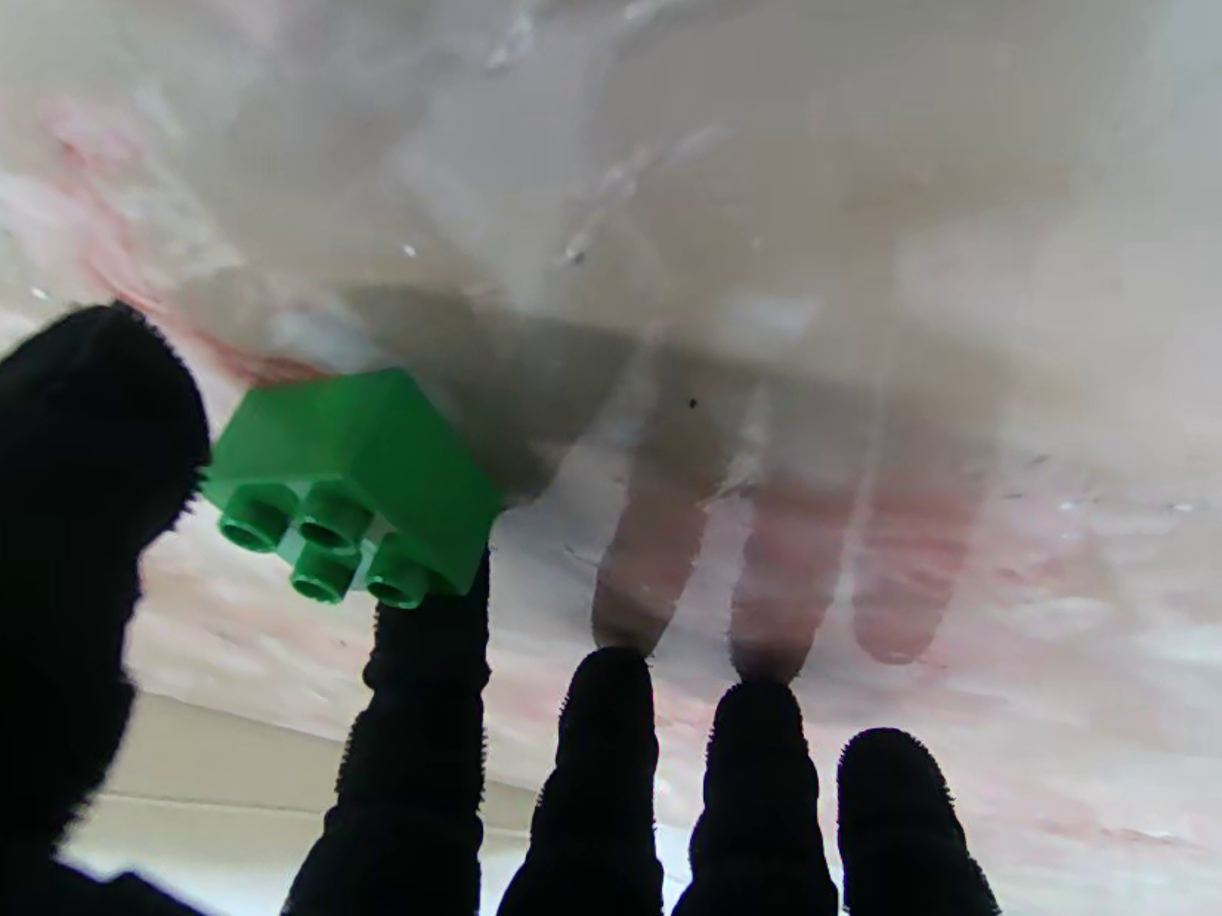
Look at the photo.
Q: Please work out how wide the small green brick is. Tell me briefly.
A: 4.2 cm, roughly.
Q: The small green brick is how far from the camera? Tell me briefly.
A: Around 11.2 cm.
